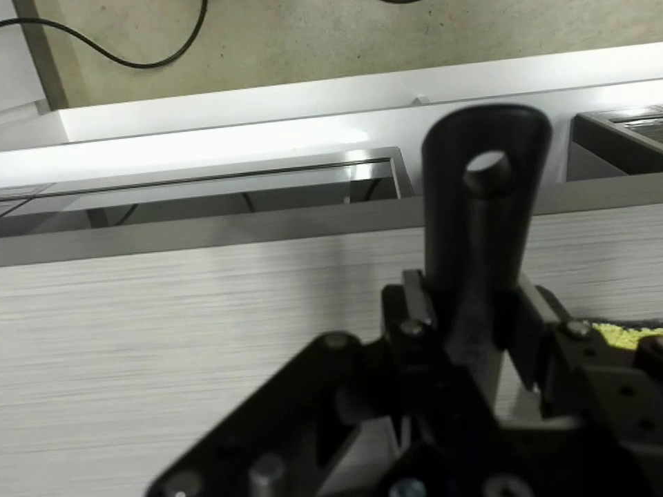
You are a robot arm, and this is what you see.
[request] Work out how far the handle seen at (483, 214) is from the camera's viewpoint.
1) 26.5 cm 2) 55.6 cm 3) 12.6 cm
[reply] 3) 12.6 cm
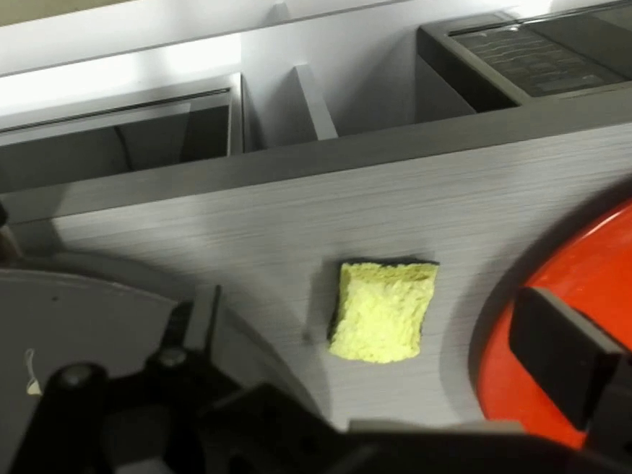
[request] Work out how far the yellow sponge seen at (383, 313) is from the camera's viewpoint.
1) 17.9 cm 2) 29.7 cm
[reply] 2) 29.7 cm
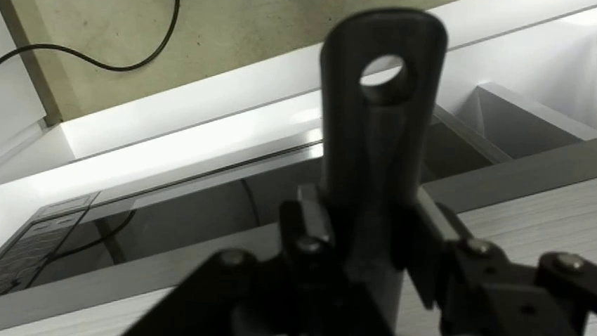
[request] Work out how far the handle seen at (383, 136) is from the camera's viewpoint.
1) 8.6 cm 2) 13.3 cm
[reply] 2) 13.3 cm
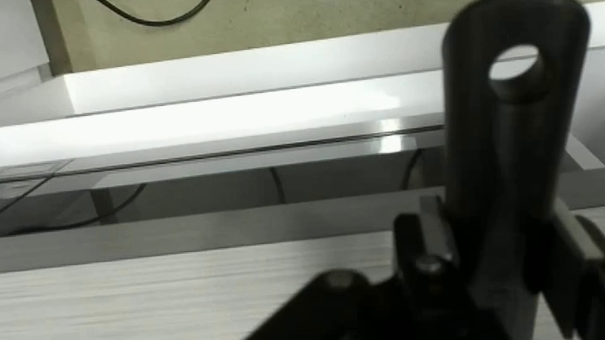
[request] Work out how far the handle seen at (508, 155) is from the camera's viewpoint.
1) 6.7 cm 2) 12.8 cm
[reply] 2) 12.8 cm
